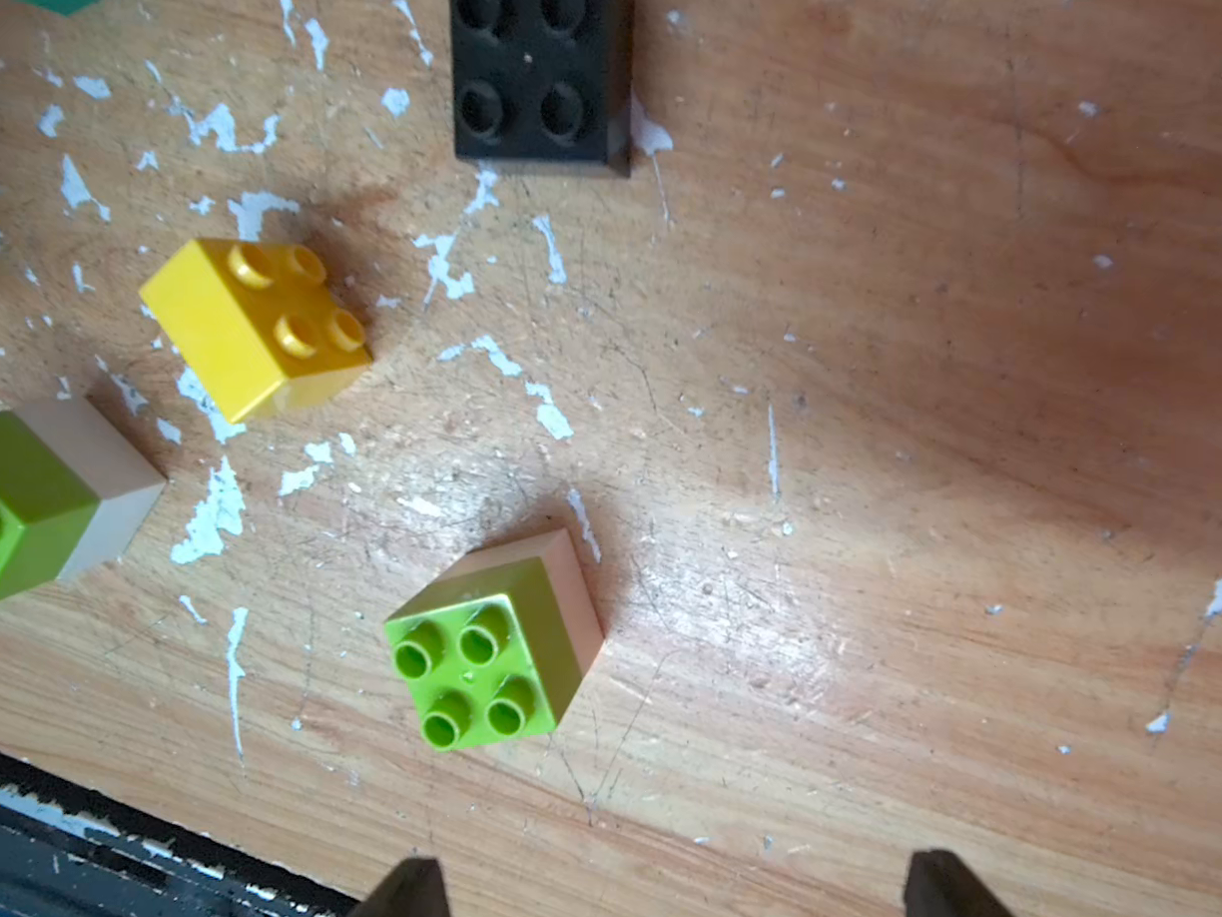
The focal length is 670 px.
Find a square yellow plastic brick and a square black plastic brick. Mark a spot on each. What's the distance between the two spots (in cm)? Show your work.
Square yellow plastic brick: at (258, 323), depth ≈ 14.3 cm
Square black plastic brick: at (541, 66), depth ≈ 12.9 cm
Difference across the image ≈ 7.6 cm
Depth difference = 14.3 − 12.9 = 1.4 cm
Total distance = √(difference across the image² + depth difference²) = √(7.6² + 1.4²) = 7.7 cm
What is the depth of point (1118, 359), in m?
0.142
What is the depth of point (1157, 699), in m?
0.160
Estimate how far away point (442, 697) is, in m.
0.150
